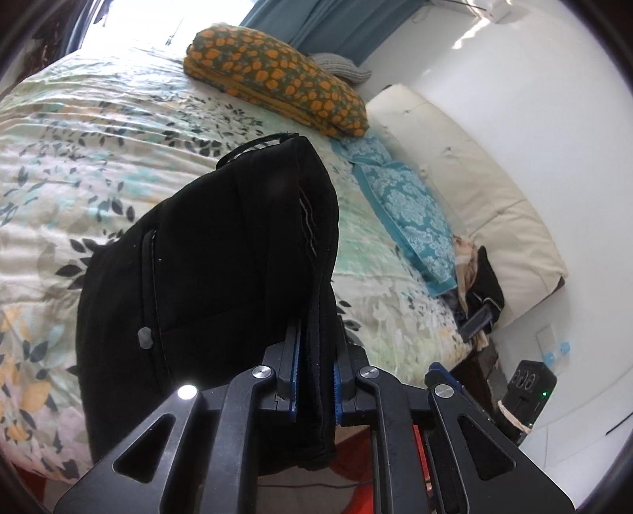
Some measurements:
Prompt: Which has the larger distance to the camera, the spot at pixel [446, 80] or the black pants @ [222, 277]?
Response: The spot at pixel [446, 80].

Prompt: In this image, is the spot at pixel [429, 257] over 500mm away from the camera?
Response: Yes.

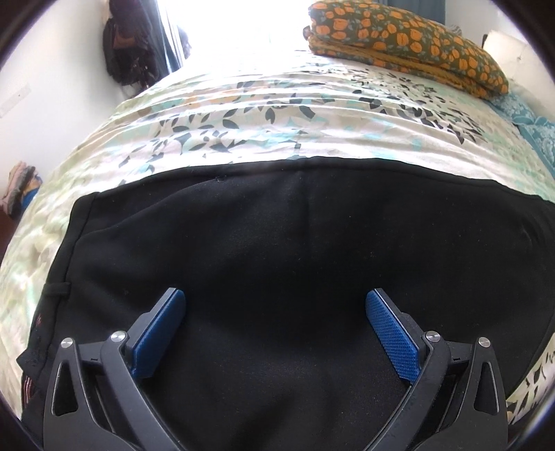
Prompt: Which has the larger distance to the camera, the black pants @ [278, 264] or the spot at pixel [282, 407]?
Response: The black pants @ [278, 264].

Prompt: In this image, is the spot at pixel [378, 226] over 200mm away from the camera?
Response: No.

